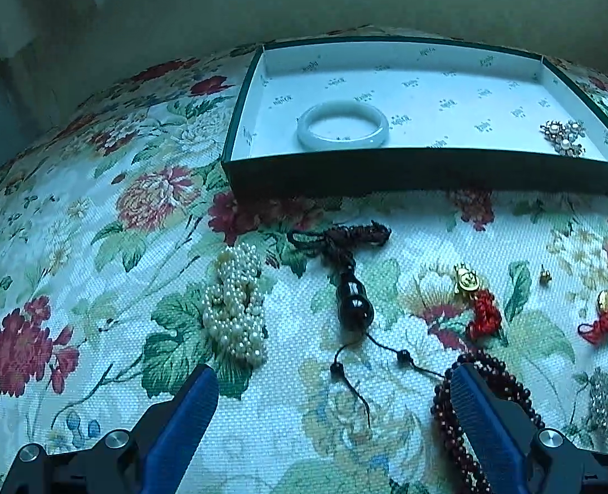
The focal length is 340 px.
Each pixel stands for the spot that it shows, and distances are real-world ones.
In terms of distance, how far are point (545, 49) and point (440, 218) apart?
637mm

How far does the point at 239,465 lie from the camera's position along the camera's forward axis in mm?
127

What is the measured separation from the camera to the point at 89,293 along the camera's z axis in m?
0.20

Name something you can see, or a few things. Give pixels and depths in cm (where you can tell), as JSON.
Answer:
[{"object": "dark red bead bracelet", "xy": [453, 438]}, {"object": "pearl strand", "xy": [236, 305]}, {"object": "pale jade bangle", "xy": [342, 126]}, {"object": "green box tray", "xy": [425, 174], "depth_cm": 20.0}, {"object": "black gourd pendant", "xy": [355, 302], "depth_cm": 15.5}, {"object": "pearl brooch", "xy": [565, 137], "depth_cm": 22.4}]

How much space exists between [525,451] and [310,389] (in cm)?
10.2

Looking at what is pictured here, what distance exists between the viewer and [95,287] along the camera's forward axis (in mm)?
198

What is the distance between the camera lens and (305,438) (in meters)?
0.13

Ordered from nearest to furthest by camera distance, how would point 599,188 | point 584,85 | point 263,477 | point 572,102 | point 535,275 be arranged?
point 263,477, point 535,275, point 599,188, point 572,102, point 584,85

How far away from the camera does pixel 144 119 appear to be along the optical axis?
0.33 m

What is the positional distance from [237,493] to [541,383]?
0.15 metres

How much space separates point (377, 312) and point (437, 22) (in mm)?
583

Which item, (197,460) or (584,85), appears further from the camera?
(584,85)

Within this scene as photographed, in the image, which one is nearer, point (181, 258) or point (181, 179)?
point (181, 258)

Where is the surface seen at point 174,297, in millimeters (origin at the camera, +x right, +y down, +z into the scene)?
(-75, 28, 185)

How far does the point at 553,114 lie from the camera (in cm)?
26.7

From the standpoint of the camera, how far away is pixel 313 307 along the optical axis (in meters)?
0.17

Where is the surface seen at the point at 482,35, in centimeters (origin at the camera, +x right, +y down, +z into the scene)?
(32.1, -41.3, 49.6)

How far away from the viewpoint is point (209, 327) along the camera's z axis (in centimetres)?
16.1
